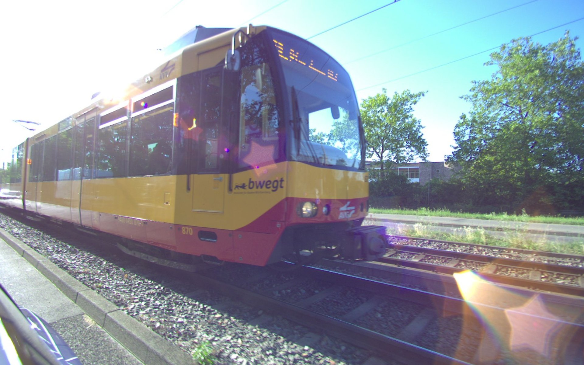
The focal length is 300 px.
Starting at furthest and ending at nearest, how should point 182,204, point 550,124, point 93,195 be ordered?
point 550,124 > point 93,195 > point 182,204

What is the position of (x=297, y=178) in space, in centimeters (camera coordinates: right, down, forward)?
(11, -4, 325)

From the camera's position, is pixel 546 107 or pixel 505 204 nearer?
pixel 546 107

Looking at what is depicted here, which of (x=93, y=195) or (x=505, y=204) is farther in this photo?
(x=505, y=204)

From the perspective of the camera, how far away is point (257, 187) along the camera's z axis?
3.40 m

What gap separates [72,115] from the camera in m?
7.66

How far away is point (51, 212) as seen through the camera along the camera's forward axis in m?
8.70

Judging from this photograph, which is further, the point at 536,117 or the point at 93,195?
the point at 536,117

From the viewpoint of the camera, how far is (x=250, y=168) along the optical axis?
11.3ft

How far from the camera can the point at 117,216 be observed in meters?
5.32

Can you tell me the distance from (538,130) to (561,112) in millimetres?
1749

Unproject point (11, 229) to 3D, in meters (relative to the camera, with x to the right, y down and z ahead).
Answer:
(-9.36, 1.57, 10.27)

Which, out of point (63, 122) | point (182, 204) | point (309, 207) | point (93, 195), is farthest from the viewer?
point (63, 122)

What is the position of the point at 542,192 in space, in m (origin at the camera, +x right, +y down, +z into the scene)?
(19.25, 0.79, 22.93)

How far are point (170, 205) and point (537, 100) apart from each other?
28492mm

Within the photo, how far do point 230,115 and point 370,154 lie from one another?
217cm

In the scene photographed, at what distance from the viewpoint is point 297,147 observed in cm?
336

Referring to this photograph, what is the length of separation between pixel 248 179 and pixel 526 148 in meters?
25.5

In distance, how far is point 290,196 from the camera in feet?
10.6

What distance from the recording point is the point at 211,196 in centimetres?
372

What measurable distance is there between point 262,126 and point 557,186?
2988 centimetres

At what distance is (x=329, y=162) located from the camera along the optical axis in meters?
3.47

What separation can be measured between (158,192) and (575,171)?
27.5 metres
